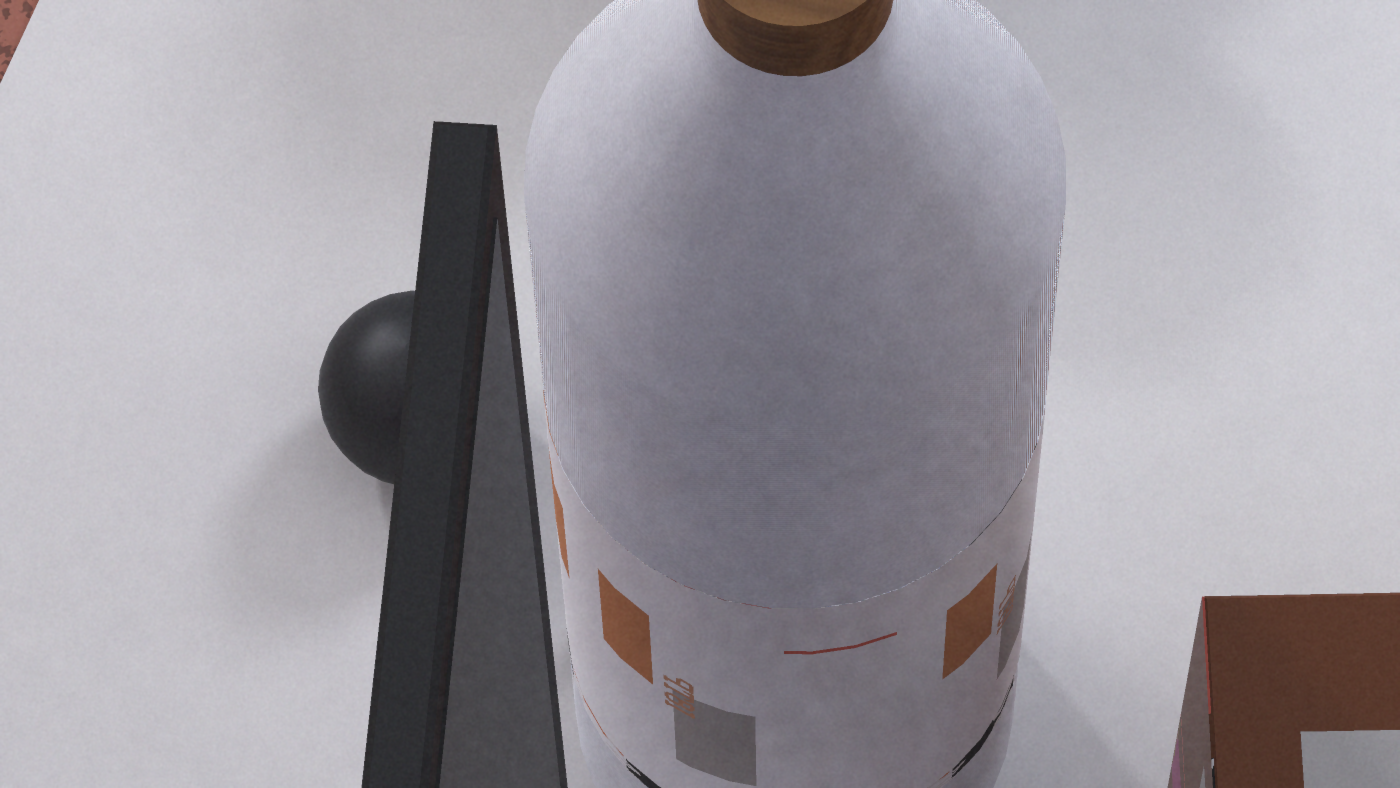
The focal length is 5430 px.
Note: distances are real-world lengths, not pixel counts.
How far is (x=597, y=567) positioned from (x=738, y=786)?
0.242 feet

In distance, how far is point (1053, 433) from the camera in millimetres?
1114

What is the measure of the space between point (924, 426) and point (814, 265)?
0.045 metres

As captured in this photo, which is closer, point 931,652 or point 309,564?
point 931,652

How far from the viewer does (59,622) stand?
1100 millimetres

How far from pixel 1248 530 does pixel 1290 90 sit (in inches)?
4.00

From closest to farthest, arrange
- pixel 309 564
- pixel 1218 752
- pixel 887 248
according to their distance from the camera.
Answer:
pixel 887 248 < pixel 1218 752 < pixel 309 564

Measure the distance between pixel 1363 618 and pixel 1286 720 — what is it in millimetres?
24

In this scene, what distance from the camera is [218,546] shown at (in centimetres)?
110.7

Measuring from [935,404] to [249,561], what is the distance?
0.271 meters

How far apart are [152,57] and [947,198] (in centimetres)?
34.6

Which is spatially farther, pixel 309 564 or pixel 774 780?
pixel 309 564

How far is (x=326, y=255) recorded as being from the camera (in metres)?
1.134

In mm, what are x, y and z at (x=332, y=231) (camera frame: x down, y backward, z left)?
(-34, -1136, 77)

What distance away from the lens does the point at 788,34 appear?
0.804 m

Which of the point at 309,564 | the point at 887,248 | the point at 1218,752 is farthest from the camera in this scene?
the point at 309,564

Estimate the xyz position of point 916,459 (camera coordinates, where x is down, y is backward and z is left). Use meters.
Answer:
(0.011, -0.885, -0.035)

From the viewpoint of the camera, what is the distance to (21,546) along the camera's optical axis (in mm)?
1107

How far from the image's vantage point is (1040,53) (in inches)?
45.31

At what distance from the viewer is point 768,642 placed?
94.6 centimetres

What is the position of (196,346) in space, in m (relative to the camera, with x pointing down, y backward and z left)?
(-0.010, -1.125, 0.104)

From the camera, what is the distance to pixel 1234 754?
948mm

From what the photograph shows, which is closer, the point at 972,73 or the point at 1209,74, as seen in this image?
the point at 972,73
